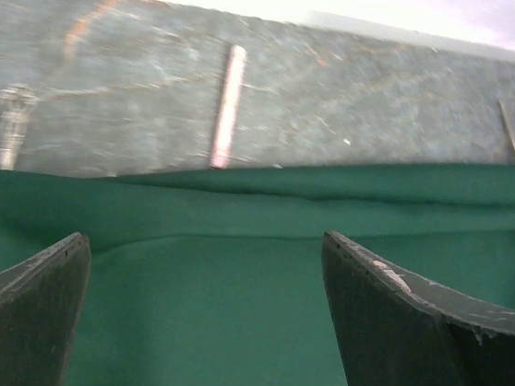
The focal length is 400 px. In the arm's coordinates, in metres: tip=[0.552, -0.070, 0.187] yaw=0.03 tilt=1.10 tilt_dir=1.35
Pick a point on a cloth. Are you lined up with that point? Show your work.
Cloth: at (204, 338)
Spot straight below the gripper: (112, 251)
Gap right in the image ≈ 0.077 m
Gap up in the image ≈ -0.070 m
Image right, in the arm's axes = (cos(yaw), sin(yaw)) = (cos(0.03), sin(0.03)) = (1.000, 0.030)
Image up, in the arm's axes = (-sin(yaw), cos(yaw)) = (-0.030, 1.000)
Move = gap right · image right + gap up · image up = 0.077 · (1.000, 0.030) + (-0.070) · (-0.030, 1.000) = (0.079, -0.068) m
Goal = tip + move = (0.552, -0.070) + (0.079, -0.068) = (0.631, -0.138) m
Length of the move = √(0.079² + (-0.068)²) = 0.104 m
Lined up (within 0.02 m)? 0.104 ≥ 0.02, so no
